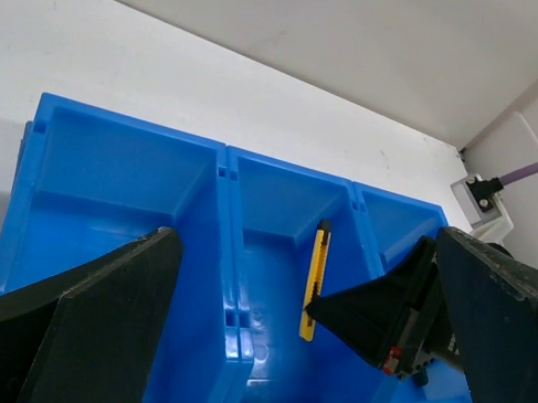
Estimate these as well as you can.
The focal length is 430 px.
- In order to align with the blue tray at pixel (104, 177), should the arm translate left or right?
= left
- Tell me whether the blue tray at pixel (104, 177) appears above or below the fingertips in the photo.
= above
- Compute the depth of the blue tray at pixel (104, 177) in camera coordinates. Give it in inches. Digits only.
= 15.5
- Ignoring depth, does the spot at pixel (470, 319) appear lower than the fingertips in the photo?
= yes
